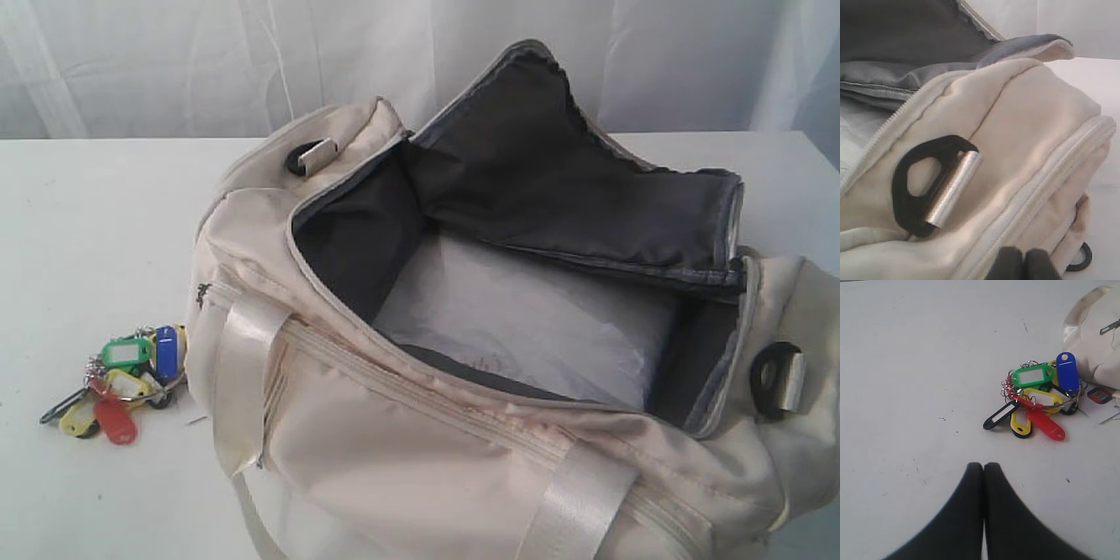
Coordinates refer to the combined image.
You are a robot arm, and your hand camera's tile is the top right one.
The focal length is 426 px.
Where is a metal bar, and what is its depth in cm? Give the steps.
Location: (954, 189)
Edges: (932, 224), (975, 151)
Span in pixels = sqrt((975 - 932)**2 + (224 - 151)**2) = 85 px
Actual span ~ 3.8 cm
Distance from the camera = focal length * actual span / span in pixels = 426 * 3.8 / 85 = 19.0 cm
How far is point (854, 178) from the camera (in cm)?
18.2
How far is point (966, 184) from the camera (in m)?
0.19
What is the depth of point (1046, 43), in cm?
36.0
